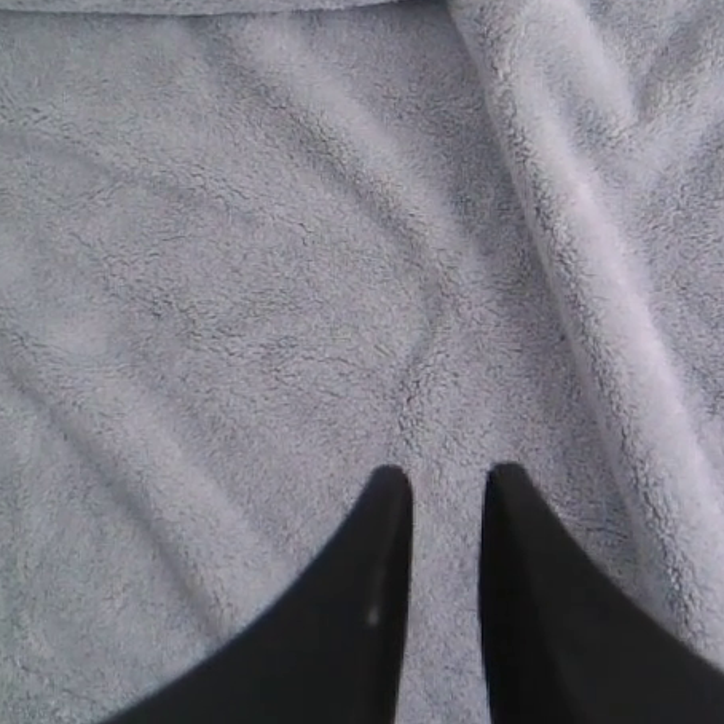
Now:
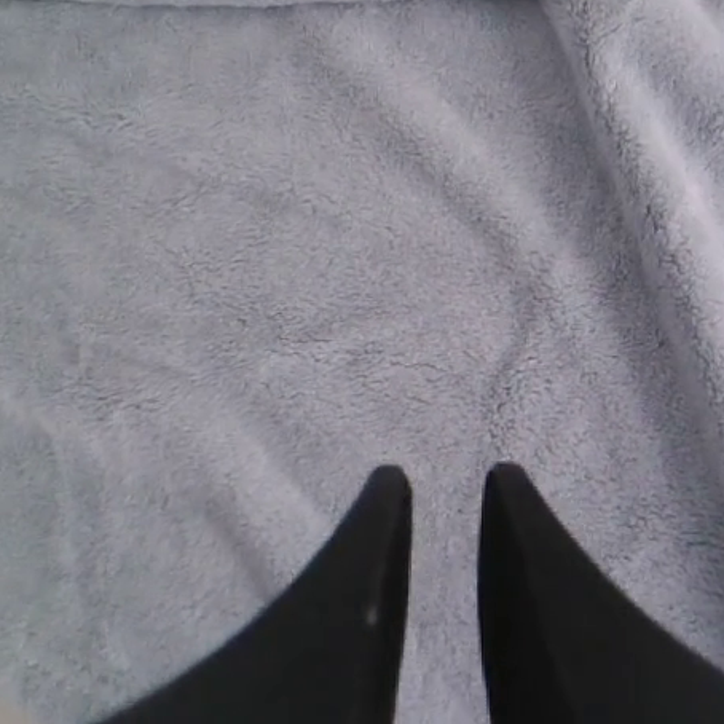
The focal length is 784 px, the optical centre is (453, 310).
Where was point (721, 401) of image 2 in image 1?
[607, 394]
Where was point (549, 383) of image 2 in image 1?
[456, 376]
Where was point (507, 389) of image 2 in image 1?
[417, 383]
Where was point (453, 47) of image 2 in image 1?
[363, 48]
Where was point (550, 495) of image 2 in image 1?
[458, 484]
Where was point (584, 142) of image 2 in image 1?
[488, 143]
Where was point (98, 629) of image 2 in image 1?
[18, 620]
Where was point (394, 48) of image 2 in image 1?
[306, 48]
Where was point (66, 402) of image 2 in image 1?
out of view
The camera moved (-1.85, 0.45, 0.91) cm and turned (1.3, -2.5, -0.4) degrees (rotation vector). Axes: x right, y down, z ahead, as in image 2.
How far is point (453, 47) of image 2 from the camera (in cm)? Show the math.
Match in image 1: (363, 48)
Lens distortion: small
Without the rotation = (363, 48) rotated by (-1.3, 2.5, 0.4) degrees = (400, 68)
Disparity in x = 400 − 453 = -53 px
Pixels from centre = 400 − 453 = -53 px
Depth = (focal length × move right − pixels from centre × move ahead) / disparity = (784 × (-1.85) − (-53) × 0.91) / (-53) = (-1450.4 − (-48.23)) / (-53) = -1402.17 / (-53) = 26.5 cm
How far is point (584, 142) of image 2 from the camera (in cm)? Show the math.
Match in image 1: (488, 143)
Lens distortion: small
Without the rotation = (488, 143) rotated by (-1.3, 2.5, 0.4) degrees = (523, 161)
Disparity in x = 523 − 584 = -61 px
Pixels from centre = 523 − 453 = 70 px
Depth = (focal length × move right − pixels from centre × move ahead) / disparity = (784 × (-1.85) − 70 × 0.91) / (-61) = (-1450.4 − 63.7) / (-61) = -1514.1 / (-61) = 24.8 cm
